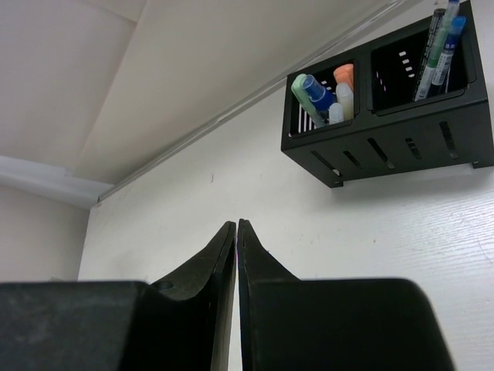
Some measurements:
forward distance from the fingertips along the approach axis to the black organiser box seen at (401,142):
141 mm.
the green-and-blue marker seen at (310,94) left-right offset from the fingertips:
73 mm to the right.
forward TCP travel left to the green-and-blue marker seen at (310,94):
203 mm.
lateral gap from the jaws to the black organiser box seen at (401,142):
155 mm to the right.
